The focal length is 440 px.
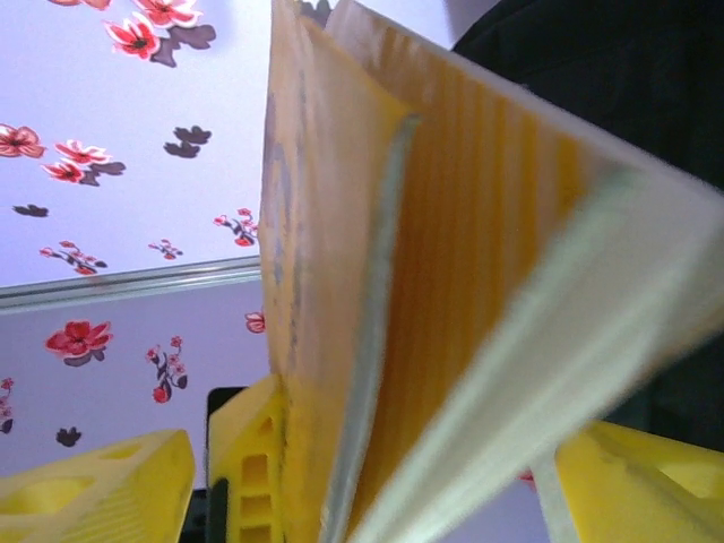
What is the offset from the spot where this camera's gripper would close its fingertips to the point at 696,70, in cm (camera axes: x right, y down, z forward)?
(13.6, -12.0, 8.9)

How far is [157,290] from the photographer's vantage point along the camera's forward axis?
0.822 m

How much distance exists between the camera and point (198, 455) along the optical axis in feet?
2.280

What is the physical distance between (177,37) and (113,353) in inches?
22.79

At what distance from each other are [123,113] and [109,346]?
464mm

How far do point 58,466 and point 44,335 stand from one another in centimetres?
88.8

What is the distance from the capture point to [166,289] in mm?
823

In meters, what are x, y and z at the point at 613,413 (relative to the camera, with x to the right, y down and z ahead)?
(0.147, 0.084, 0.258)

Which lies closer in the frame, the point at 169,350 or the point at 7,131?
the point at 7,131

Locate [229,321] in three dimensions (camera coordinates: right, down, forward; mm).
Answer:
(-247, 90, 800)

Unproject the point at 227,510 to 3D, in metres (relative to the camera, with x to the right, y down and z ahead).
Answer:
(-0.045, 0.078, 0.143)

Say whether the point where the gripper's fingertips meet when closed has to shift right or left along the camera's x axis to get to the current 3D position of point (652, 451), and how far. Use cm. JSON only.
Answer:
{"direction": "right", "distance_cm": 4.6}

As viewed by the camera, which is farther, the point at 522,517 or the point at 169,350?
the point at 169,350

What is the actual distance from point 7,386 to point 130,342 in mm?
209

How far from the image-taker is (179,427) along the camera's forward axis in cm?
72.2

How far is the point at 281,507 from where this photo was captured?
0.149m

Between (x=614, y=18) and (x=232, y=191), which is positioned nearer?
(x=614, y=18)

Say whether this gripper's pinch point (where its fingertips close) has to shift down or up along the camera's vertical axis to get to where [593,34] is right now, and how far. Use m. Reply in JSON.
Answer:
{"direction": "up", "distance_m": 0.157}

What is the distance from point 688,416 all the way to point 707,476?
204mm

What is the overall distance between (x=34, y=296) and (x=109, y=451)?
2.960 ft

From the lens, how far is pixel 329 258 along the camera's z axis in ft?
0.245

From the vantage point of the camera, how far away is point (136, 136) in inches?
20.44

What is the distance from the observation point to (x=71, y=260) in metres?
0.752

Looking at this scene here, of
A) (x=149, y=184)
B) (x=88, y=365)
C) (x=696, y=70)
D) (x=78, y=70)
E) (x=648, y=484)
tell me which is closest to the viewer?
(x=648, y=484)

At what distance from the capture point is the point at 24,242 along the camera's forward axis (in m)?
0.685

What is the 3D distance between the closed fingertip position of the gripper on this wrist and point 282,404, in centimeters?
6.6

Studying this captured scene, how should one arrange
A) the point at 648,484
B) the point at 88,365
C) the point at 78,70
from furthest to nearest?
the point at 88,365 → the point at 78,70 → the point at 648,484
